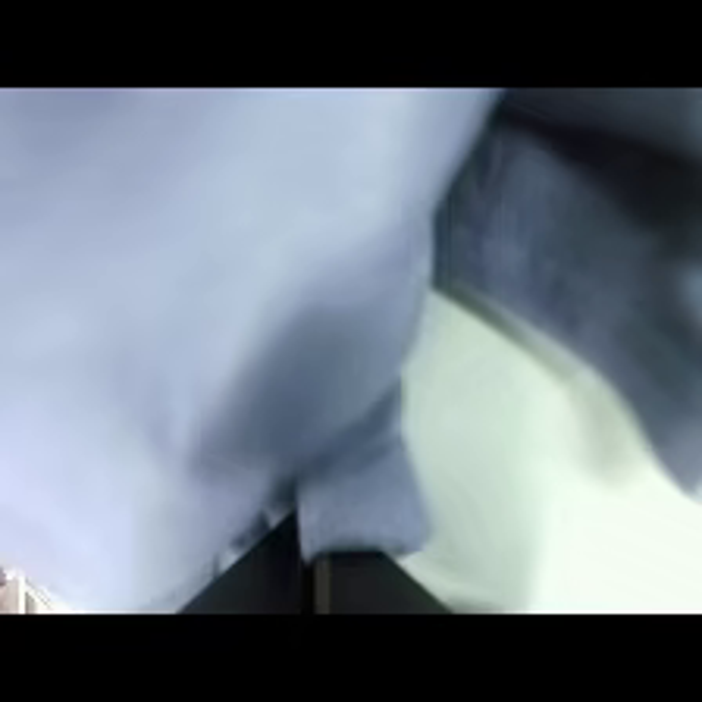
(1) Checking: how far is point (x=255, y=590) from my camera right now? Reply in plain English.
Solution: 139 millimeters.
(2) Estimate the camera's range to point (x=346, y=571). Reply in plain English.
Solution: Its depth is about 151 millimeters.
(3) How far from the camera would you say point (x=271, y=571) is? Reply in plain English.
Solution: Its depth is about 149 millimeters.
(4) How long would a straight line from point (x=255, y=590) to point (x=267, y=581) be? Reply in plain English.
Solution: Around 5 millimeters.
